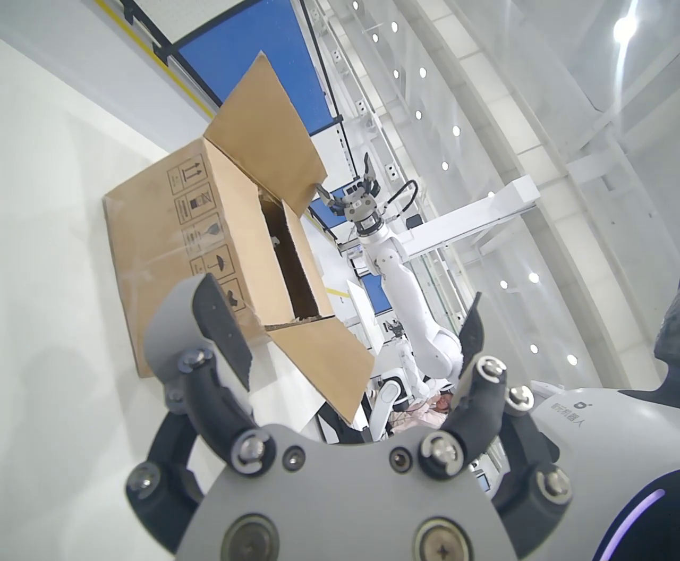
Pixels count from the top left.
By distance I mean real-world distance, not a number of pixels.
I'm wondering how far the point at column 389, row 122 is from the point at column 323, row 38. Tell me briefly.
Around 2.50 meters, point to point.
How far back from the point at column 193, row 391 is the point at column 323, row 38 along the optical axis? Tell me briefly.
Just about 5.75 meters.
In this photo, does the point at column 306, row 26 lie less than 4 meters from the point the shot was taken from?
Yes
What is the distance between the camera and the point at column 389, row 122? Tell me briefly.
Estimated at 6.55 meters.
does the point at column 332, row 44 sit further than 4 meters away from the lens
Yes
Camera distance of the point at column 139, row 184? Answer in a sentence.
It's roughly 0.30 meters from the lens.
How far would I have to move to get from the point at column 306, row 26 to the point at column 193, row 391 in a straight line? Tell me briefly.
2.75 meters
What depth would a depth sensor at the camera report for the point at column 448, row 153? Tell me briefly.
Close to 5.91 meters.
